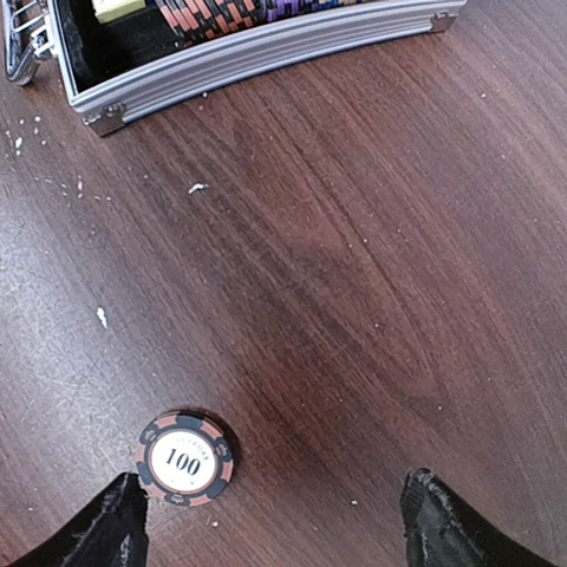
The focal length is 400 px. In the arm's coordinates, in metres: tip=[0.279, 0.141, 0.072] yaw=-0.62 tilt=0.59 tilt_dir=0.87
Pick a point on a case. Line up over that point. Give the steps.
Case: pixel (125, 56)
Where the gripper would land: (267, 443)
Gap right in the image ≈ -0.067 m
Gap up in the image ≈ 0.180 m
Image right, in the arm's axes = (cos(yaw), sin(yaw)) = (cos(-0.62), sin(-0.62)) = (0.814, -0.581)
Image up, in the arm's axes = (-sin(yaw), cos(yaw)) = (0.581, 0.814)
Move = gap right * image right + gap up * image up = -0.067 * (0.814, -0.581) + 0.180 * (0.581, 0.814) = (0.050, 0.185) m
Goal = tip + move = (0.279, 0.141) + (0.050, 0.185) = (0.329, 0.326) m
Distance to move = sqrt(0.050^2 + 0.185^2) = 0.192 m
Lined up before the move (within 0.02 m)? 0.192 >= 0.02, so no
